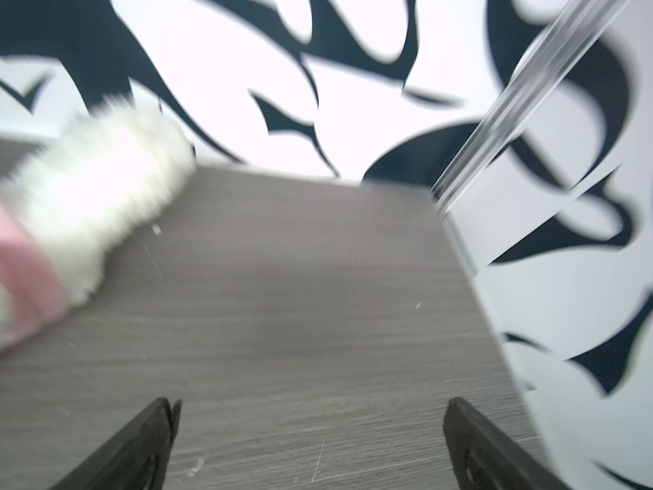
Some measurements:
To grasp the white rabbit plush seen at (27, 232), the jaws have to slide left.
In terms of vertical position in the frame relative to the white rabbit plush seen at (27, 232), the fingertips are further down.
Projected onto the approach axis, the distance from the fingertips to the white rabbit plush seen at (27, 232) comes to 9.3 cm.
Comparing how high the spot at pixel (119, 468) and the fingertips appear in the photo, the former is lower.
